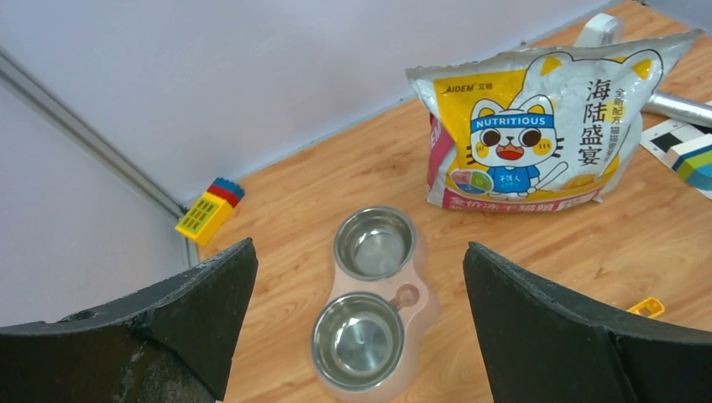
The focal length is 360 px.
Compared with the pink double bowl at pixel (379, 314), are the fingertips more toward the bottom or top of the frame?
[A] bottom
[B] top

[B] top

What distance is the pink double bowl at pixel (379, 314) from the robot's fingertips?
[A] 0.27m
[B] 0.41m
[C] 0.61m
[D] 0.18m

[B] 0.41m

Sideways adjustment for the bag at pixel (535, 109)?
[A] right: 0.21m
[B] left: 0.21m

[A] right: 0.21m

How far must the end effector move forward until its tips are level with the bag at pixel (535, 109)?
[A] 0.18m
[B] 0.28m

[B] 0.28m

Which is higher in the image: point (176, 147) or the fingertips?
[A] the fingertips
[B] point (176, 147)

[B] point (176, 147)

